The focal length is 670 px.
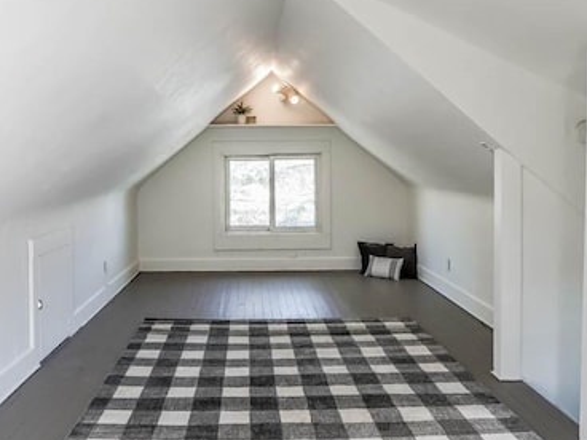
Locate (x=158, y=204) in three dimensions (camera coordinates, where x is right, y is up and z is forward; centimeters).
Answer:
(-144, 16, 735)

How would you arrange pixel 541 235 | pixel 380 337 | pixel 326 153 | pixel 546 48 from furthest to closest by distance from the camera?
pixel 326 153
pixel 380 337
pixel 541 235
pixel 546 48

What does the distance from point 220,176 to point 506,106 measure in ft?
15.1

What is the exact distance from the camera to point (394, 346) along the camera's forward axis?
4.02m

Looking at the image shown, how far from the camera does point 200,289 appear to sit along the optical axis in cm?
616

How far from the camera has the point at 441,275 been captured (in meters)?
5.80

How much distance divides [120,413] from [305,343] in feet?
4.76

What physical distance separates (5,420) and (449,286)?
3.59 m

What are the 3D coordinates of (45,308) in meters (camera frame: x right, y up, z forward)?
(-1.37, -0.49, 3.83)

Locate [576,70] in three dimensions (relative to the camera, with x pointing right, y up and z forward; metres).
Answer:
(1.24, 0.65, 2.84)

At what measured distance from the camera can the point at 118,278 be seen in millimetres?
6075

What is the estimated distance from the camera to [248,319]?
4.88 metres

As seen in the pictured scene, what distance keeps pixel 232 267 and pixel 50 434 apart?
4601 millimetres

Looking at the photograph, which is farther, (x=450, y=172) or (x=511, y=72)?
(x=450, y=172)

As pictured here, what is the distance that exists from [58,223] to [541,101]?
2.84m

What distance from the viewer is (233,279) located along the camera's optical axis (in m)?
6.71

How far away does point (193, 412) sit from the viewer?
2.99 meters

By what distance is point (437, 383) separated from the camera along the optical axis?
3303 mm

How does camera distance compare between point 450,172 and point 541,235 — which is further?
point 450,172

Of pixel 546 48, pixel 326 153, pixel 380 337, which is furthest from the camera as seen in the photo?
pixel 326 153

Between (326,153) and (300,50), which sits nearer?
(300,50)

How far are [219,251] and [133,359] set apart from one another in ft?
11.7

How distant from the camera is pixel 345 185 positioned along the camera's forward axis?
24.2 ft
